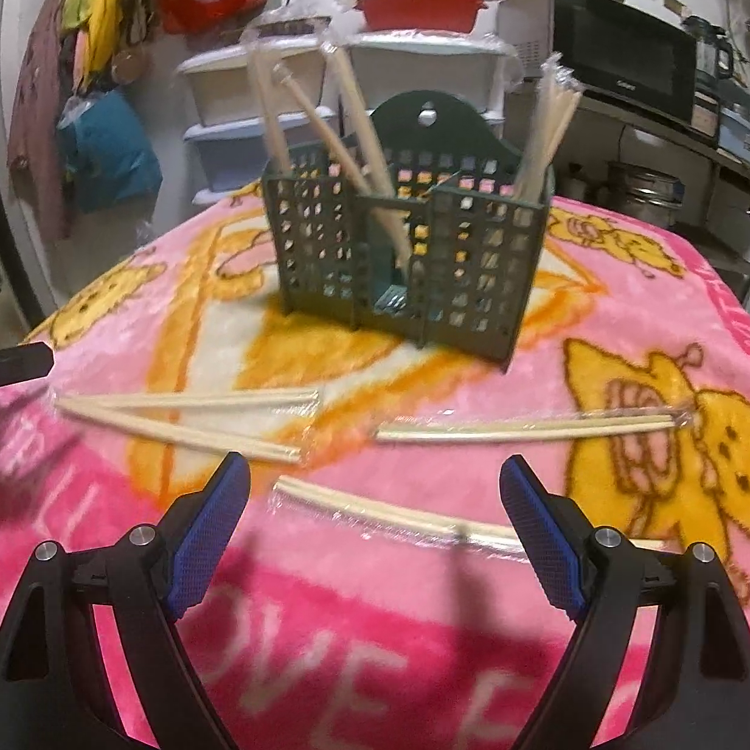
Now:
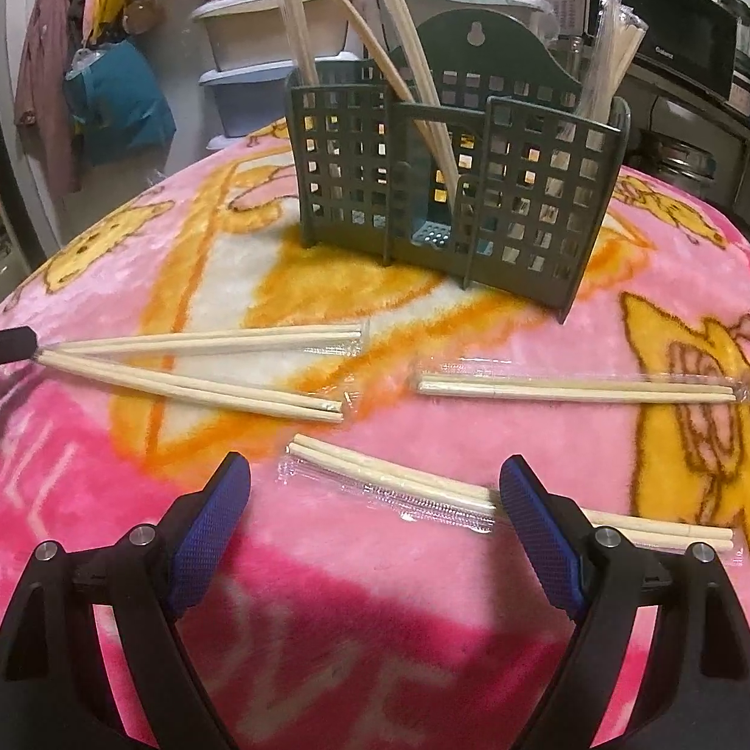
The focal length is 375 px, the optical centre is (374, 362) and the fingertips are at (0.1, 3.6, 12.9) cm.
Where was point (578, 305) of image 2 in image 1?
[522, 354]
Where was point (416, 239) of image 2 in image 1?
[377, 307]
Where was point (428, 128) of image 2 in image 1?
[382, 215]
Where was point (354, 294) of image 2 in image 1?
[326, 358]
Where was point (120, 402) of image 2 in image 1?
[135, 449]
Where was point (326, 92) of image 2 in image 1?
[296, 182]
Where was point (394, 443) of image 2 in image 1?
[357, 480]
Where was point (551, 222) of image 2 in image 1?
[489, 290]
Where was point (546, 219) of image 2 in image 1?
[485, 288]
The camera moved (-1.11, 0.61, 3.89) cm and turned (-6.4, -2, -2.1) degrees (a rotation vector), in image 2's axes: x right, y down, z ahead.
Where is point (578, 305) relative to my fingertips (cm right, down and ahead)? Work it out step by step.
Match in image 1: (522, 354)
Lens distortion: too large to triangulate
Depth by eye ≈ 19.2 cm
Right of the camera ≈ 11.8 cm
Down from the camera ≈ -3.3 cm
Offset = (right, down, depth) − fingertips = (11.8, -3.3, 19.2) − (0.1, 3.6, 12.9) = (11.7, -6.9, 6.3) cm
Would closing now pinch that exact spot? no
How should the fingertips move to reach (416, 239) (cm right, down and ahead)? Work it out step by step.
Match in image 1: (377, 307)
Lens distortion: too large to triangulate
Depth by eye ≈ 20.4 cm
Right of the camera ≈ 2.4 cm
Down from the camera ≈ -7.0 cm
Offset = (right, down, depth) − fingertips = (2.4, -7.0, 20.4) − (0.1, 3.6, 12.9) = (2.3, -10.6, 7.5) cm
Would closing now pinch that exact spot? no
